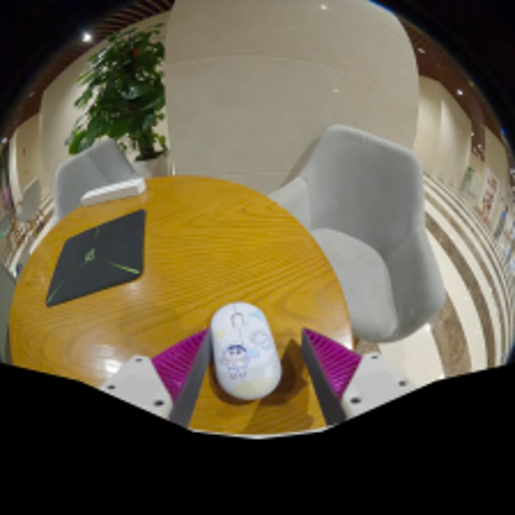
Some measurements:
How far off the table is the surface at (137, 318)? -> Approximately 0.0 inches.
